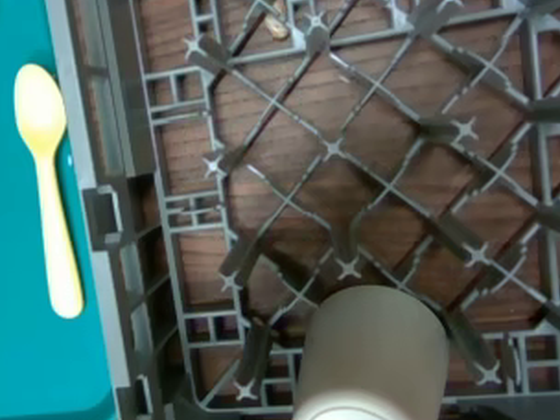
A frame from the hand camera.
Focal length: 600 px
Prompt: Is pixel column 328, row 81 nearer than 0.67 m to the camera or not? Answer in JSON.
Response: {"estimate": true}

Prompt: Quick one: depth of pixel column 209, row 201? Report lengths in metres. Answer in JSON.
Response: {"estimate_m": 0.351}

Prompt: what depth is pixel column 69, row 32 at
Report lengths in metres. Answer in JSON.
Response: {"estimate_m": 0.250}

